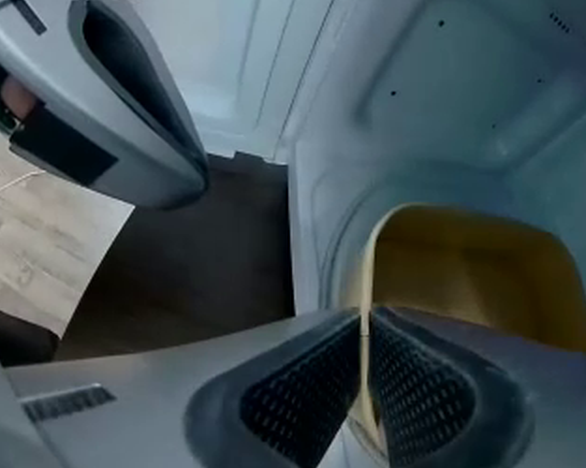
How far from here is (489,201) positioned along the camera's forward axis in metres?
0.233

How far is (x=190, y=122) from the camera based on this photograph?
4.96 inches

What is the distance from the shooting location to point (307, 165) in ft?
0.674

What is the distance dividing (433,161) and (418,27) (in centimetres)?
13.6

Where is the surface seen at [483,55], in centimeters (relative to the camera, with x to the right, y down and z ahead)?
(13.2, -12.4, 14.2)

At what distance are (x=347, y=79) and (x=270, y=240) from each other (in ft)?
0.437

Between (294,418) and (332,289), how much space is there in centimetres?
9.6

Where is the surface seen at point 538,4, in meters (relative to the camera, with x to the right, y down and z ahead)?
(0.144, -0.136, 0.091)

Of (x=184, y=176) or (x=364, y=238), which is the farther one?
(x=364, y=238)

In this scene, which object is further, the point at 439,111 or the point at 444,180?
the point at 444,180

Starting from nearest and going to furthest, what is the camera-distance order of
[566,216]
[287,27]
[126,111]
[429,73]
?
[126,111] → [287,27] → [429,73] → [566,216]

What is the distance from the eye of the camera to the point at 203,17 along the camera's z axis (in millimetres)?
138

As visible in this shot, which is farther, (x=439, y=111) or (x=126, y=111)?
(x=439, y=111)

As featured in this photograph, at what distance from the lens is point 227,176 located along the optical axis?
0.799 ft

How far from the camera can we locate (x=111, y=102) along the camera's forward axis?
8.1cm

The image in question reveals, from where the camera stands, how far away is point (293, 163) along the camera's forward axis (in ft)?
0.699

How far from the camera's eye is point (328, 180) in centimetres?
20.3

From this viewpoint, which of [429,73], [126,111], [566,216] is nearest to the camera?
[126,111]

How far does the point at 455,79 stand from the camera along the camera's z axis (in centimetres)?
16.5

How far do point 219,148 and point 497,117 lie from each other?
254 millimetres

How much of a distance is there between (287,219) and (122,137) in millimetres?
163

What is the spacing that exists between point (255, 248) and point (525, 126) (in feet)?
0.924

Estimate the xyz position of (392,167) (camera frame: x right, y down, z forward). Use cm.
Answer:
(8.0, -5.3, 21.7)
